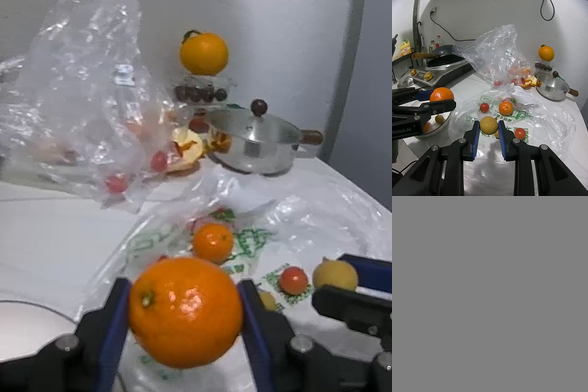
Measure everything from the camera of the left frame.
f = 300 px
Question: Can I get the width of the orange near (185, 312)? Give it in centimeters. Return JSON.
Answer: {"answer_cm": 4}

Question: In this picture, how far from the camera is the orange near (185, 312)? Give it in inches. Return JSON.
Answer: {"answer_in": 4}

